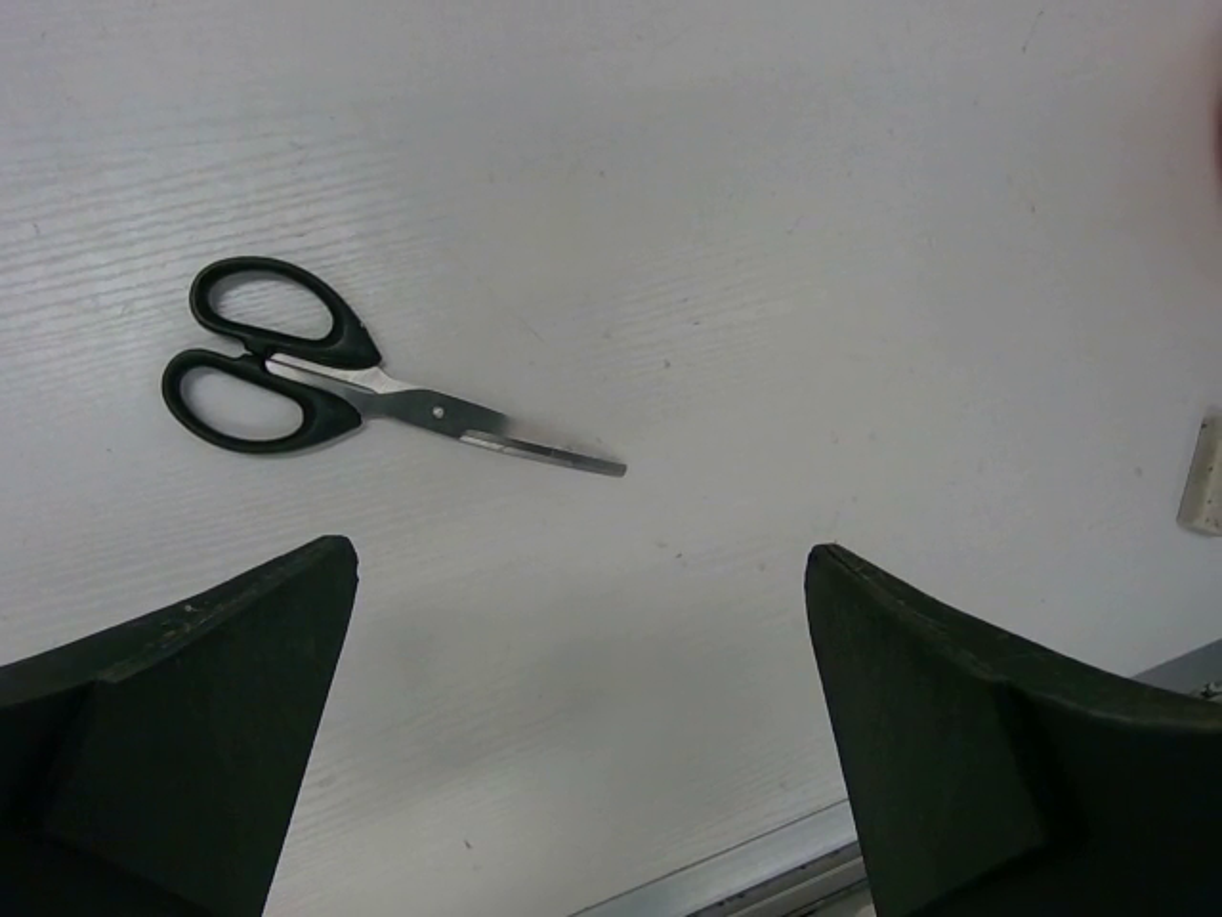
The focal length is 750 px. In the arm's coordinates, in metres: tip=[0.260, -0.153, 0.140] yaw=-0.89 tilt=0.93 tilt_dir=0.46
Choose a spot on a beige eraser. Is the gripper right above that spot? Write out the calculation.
Beige eraser: at (1203, 495)
Where the gripper would land: (494, 521)
Offset right in the picture ≈ 0.322 m
Offset up in the picture ≈ 0.007 m
Picture right, in the arm's axes = (cos(yaw), sin(yaw)) = (cos(-0.89), sin(-0.89)) = (0.629, -0.777)
Picture up, in the arm's axes = (-sin(yaw), cos(yaw)) = (0.777, 0.629)
Move = offset right * picture right + offset up * picture up = 0.322 * (0.629, -0.777) + 0.007 * (0.777, 0.629) = (0.208, -0.246) m
Goal = tip + move = (0.260, -0.153) + (0.208, -0.246) = (0.468, -0.399) m
Distance to move = sqrt(0.208^2 + (-0.246)^2) = 0.322 m
Lined up (within 0.02 m)? 0.322 >= 0.02, so no
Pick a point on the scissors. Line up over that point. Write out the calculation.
Scissors: at (329, 373)
Where the gripper would land: (494, 521)
Offset right in the picture ≈ -0.056 m
Offset up in the picture ≈ 0.050 m
Picture right, in the arm's axes = (cos(yaw), sin(yaw)) = (cos(-0.89), sin(-0.89)) = (0.629, -0.777)
Picture up, in the arm's axes = (-sin(yaw), cos(yaw)) = (0.777, 0.629)
Move = offset right * picture right + offset up * picture up = -0.056 * (0.629, -0.777) + 0.050 * (0.777, 0.629) = (0.004, 0.075) m
Goal = tip + move = (0.260, -0.153) + (0.004, 0.075) = (0.264, -0.078) m
Distance to move = sqrt(0.004^2 + 0.075^2) = 0.075 m
Already lined up (within 0.02 m)? 0.075 >= 0.02, so no
